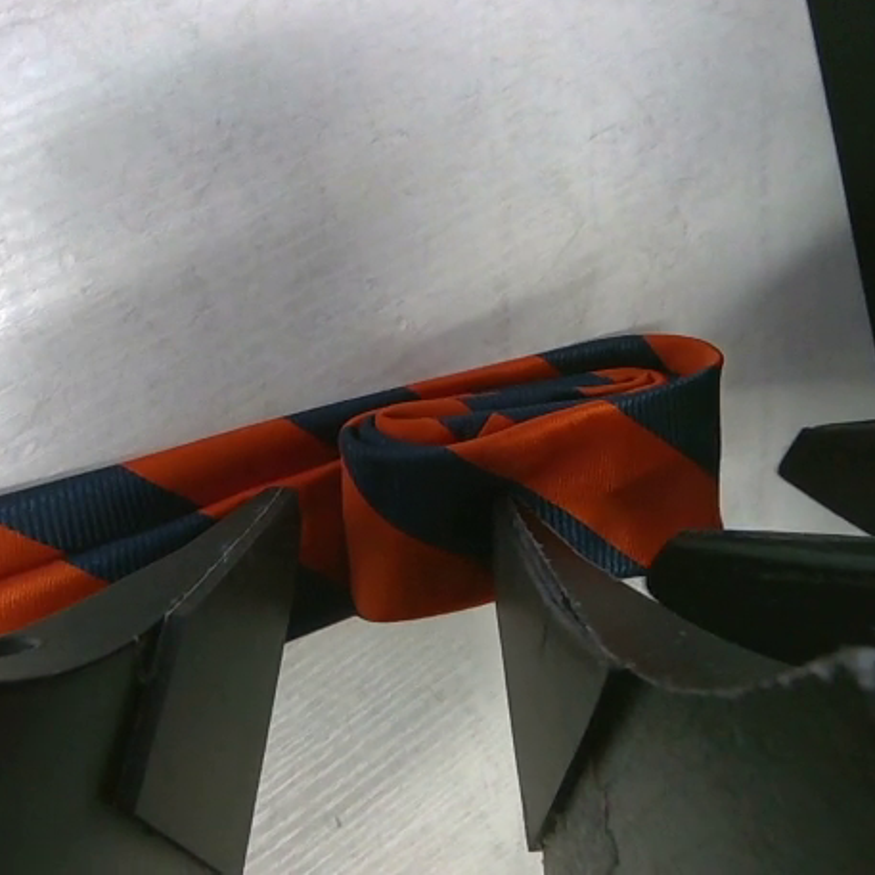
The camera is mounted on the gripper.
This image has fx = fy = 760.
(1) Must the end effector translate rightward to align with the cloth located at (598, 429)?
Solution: Yes.
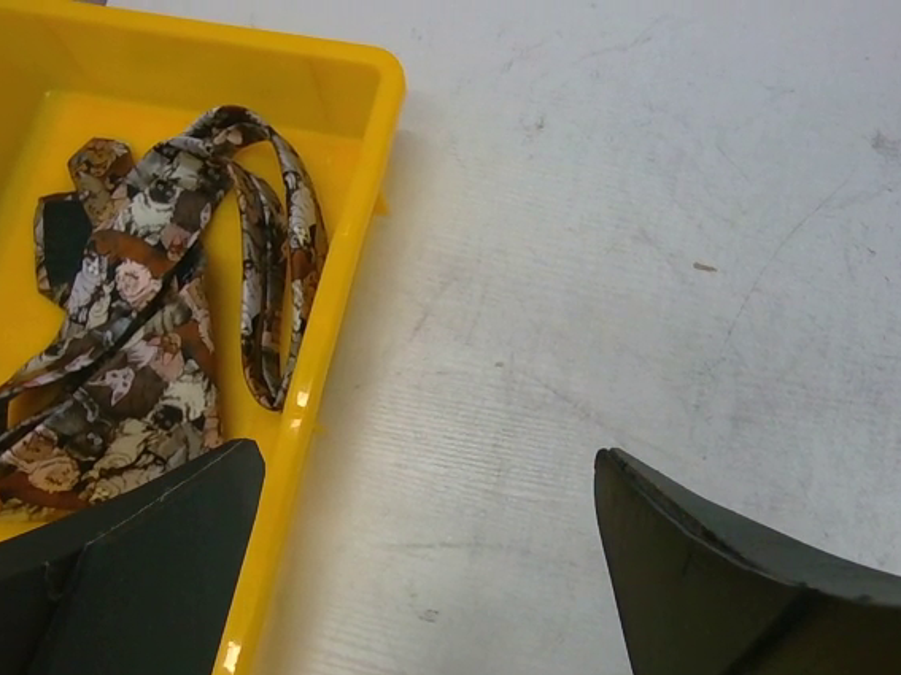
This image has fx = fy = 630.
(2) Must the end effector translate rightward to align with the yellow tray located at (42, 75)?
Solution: No.
